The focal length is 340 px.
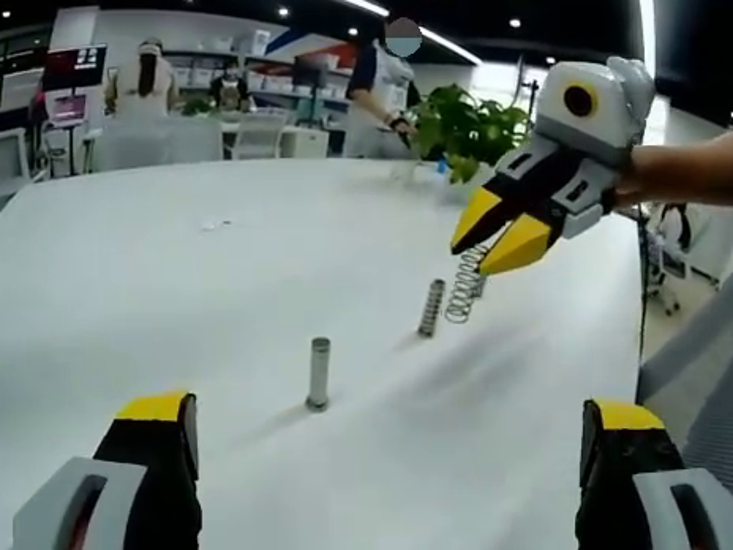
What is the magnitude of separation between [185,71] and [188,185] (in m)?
4.550

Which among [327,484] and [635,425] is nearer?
[635,425]

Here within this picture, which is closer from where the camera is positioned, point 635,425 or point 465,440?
point 635,425

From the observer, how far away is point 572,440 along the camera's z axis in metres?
0.199

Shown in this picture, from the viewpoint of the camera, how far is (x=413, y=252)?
509mm

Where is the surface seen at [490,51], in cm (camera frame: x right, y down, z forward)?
(195.7, -362.4, 428.2)

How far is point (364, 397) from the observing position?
0.236 m

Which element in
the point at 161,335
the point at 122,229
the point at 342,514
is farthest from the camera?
the point at 122,229

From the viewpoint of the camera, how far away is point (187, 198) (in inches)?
23.93

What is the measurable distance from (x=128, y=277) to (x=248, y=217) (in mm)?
265

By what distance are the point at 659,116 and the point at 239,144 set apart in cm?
529.0

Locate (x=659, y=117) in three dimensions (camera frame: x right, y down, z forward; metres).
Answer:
(4.029, -2.109, 2.899)

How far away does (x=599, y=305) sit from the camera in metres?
0.412

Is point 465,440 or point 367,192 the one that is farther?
point 367,192

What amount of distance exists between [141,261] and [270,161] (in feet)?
2.803

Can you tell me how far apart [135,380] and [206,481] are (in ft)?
0.337

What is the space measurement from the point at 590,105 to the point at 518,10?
4.694 m

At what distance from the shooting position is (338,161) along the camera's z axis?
4.222ft

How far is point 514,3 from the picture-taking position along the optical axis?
2890mm

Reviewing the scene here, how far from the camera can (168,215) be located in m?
0.504

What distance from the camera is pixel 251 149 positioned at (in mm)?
2775

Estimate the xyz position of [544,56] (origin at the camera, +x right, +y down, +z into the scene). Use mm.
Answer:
(2638, -3291, 3733)

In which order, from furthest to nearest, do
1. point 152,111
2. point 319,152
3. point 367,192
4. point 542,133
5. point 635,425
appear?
point 319,152, point 152,111, point 367,192, point 542,133, point 635,425
